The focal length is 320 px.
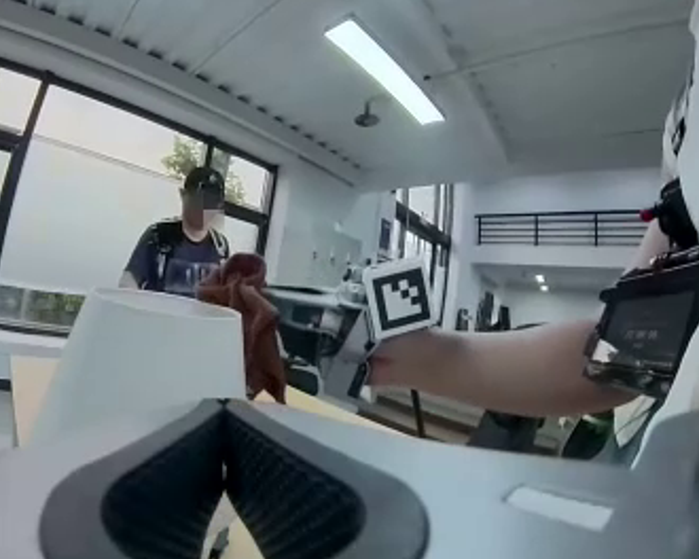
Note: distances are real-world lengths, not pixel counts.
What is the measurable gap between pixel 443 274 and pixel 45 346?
21.865 feet

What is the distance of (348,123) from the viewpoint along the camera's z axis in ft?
10.193

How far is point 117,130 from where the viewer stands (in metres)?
2.058

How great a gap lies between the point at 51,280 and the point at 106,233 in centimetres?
61.9

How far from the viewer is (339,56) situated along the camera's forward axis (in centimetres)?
209.1

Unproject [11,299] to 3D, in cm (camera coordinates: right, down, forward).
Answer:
(-246.5, 25.2, 151.8)

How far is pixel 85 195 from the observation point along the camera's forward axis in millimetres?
1916

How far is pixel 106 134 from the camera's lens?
78.28 inches

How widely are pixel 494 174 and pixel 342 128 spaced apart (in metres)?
1.665

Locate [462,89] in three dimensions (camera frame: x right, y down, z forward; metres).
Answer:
(0.893, -1.295, 2.174)

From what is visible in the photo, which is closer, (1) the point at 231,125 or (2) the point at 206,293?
(2) the point at 206,293

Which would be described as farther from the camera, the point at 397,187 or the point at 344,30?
the point at 397,187

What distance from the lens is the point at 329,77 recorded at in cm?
235.2

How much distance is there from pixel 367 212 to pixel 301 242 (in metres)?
1.806

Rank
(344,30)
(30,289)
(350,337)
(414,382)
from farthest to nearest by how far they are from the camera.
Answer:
(30,289)
(344,30)
(414,382)
(350,337)

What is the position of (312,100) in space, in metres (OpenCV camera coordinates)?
(-0.248, -1.624, 2.690)

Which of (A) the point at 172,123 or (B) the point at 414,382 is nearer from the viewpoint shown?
(B) the point at 414,382

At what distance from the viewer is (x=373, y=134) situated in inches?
130.67

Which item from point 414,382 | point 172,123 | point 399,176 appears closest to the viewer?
point 414,382

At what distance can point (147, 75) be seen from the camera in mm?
1876

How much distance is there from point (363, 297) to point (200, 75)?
9.453 ft

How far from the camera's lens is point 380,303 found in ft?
1.061

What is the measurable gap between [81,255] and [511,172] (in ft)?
13.705
